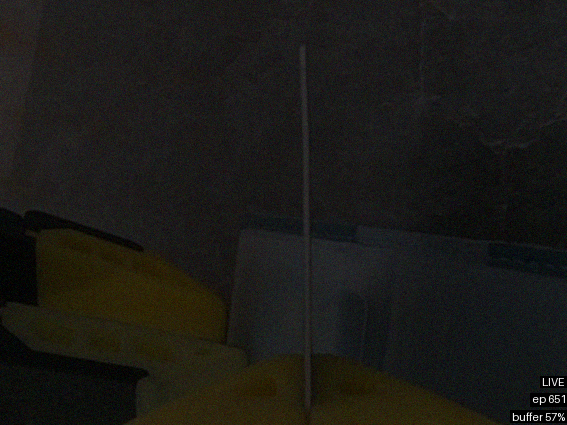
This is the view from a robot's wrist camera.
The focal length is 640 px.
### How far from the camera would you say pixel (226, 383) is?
The camera is 3.3 inches from pixel (226, 383).

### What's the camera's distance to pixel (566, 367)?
Looks like 4.2 inches.

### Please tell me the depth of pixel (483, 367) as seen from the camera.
The camera is 4.7 inches from pixel (483, 367).

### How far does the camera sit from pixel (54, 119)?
17.9 inches or so.

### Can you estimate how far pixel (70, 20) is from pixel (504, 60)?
About 15.4 inches.

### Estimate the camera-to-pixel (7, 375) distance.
That's 5.3 inches.

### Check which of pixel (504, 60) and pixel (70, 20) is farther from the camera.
Looks like pixel (70, 20).

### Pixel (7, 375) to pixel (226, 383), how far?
Roughly 2.8 inches in a straight line.

